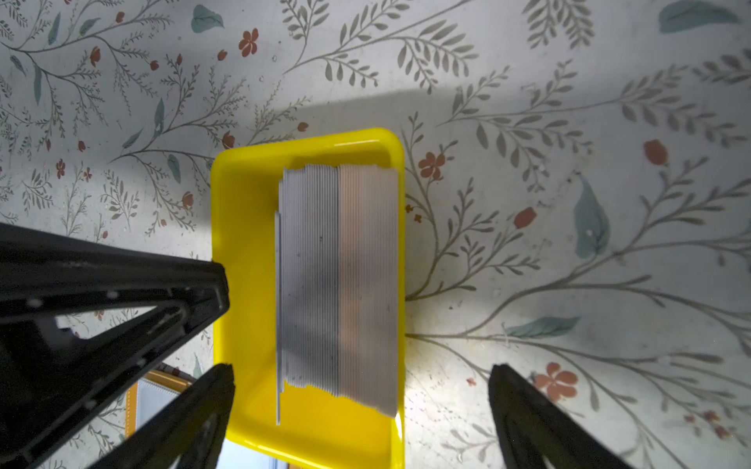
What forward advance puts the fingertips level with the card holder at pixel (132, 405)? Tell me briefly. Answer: Roughly 6.2 cm.
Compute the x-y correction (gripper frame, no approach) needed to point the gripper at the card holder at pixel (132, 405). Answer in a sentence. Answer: Shift 17.4 cm to the left and 11.6 cm down.
